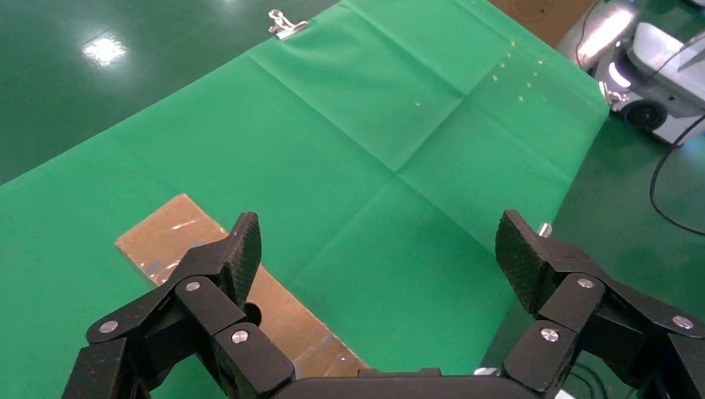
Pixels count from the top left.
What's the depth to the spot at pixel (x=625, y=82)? Roughly 182.1 cm.
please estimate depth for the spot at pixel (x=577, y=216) That's 156.4 cm.
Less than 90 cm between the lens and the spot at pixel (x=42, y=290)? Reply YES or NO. YES
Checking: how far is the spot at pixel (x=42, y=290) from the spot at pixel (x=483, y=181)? Roughly 63.1 cm in a straight line.
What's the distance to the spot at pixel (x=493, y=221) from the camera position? Around 61.4 cm.
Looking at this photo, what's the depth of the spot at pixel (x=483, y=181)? Roughly 64.8 cm from the viewpoint.
